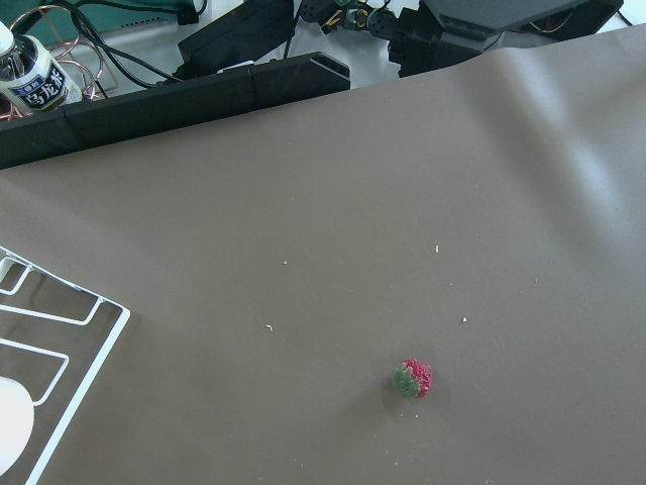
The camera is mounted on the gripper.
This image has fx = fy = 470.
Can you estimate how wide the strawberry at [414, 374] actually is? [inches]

1.2 in

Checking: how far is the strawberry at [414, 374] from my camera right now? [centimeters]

38.3 cm

